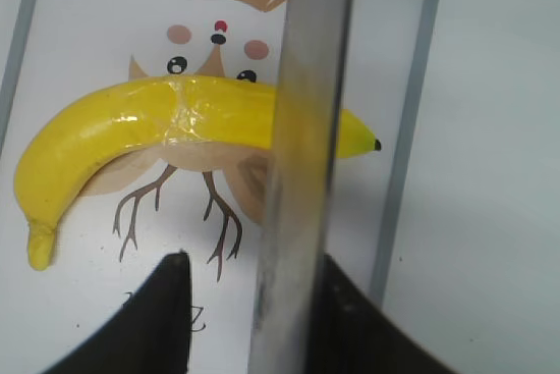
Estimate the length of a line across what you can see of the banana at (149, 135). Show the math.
Real size ≈ 12.8 cm
Edge pixels: (21, 205), (250, 82)
Apparent size = √((250 − 21)² + (205 − 82)²) = 260 px
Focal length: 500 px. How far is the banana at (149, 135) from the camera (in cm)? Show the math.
Depth = focal length × real size / apparent size = 500 × 12.8 / 260 = 24.6 cm
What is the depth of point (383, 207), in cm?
27.2
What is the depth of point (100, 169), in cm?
27.0
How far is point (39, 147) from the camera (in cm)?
24.1
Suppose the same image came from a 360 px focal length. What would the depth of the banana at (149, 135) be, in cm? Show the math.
Depth = focal length × real size / apparent size = 360 × 12.8 / 260 = 17.7 cm
